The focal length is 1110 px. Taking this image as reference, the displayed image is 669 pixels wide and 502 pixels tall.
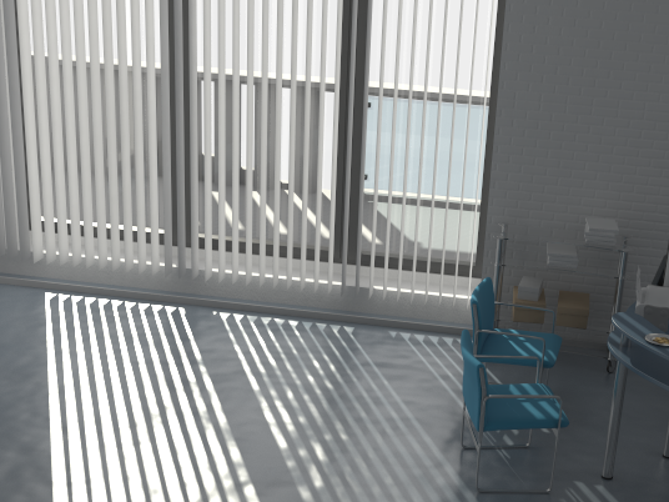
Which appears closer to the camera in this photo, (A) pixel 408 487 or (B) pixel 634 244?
(A) pixel 408 487

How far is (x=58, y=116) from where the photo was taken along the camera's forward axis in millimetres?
8095

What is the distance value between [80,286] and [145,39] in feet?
6.06

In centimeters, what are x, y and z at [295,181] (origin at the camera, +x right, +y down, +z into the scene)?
(-28, -51, 833)

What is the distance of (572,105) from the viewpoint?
716cm

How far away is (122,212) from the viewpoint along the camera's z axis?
343 inches

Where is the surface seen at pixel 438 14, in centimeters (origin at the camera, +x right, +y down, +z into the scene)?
(73, -163, 777)

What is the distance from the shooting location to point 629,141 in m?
7.14

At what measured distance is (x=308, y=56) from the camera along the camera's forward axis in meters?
7.56

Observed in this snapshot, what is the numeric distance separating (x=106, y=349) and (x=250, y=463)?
6.03 feet

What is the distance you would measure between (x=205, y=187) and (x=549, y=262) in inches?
97.8

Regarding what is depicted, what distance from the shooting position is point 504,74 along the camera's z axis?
7199 millimetres

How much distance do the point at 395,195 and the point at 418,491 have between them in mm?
3108

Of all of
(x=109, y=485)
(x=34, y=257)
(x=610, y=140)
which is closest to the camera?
(x=109, y=485)

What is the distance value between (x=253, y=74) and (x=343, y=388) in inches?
103

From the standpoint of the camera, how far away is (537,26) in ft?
23.2

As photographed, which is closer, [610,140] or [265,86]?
[610,140]

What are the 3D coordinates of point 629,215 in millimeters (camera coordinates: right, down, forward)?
(1958, -240, 7260)

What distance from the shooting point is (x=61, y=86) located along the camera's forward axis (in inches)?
335

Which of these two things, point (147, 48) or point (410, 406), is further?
point (147, 48)

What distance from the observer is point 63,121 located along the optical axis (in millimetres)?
8597

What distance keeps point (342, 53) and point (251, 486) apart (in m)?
3.52

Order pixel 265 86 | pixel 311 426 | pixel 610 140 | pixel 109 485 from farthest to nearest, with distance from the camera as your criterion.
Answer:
pixel 265 86 > pixel 610 140 > pixel 311 426 > pixel 109 485
